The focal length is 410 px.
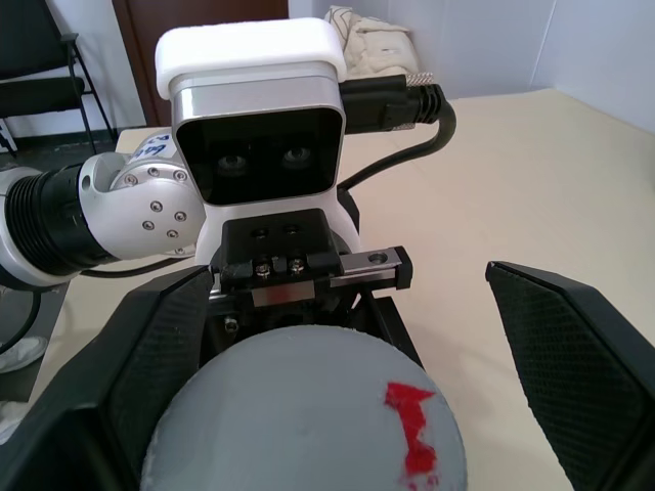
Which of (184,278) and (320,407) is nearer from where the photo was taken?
(320,407)

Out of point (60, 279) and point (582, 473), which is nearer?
point (582, 473)

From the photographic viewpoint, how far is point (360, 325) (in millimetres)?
124

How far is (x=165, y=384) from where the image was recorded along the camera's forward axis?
7.2 centimetres

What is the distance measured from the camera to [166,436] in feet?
0.208

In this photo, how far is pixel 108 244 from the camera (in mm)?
201

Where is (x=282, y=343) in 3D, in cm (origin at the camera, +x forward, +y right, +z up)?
(7.2, -0.6, -1.8)

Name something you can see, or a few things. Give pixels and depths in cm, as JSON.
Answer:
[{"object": "lid", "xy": [308, 408], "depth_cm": 6.3}]

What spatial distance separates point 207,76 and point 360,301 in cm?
7.6

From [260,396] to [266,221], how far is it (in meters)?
0.072

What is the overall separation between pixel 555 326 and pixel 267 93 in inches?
3.06

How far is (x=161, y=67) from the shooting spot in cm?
9.4

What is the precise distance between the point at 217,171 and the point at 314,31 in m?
0.045

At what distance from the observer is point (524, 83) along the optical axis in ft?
2.735

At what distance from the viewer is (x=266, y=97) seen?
0.093 meters

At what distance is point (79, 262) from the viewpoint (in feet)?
0.694

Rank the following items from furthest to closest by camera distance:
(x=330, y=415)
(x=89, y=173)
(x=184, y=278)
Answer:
(x=89, y=173), (x=184, y=278), (x=330, y=415)

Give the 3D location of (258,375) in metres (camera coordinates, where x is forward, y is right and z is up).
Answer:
(0.064, -0.009, -0.021)
